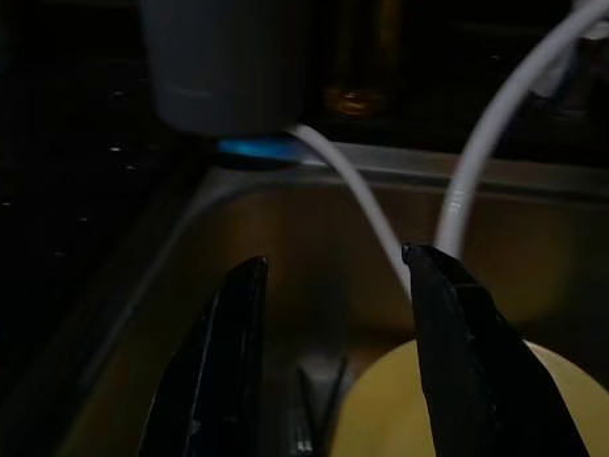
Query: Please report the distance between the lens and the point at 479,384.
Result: Approx. 7.4 centimeters.
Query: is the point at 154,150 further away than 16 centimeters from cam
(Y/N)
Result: Y.
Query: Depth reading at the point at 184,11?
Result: Approx. 31.0 centimeters.
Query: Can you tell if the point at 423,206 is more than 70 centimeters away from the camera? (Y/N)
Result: N.
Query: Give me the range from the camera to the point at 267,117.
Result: Approx. 35.8 centimeters.
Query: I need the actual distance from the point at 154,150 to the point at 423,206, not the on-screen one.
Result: Approx. 19.0 centimeters.
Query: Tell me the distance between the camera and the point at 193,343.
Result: Approx. 8.0 centimeters.
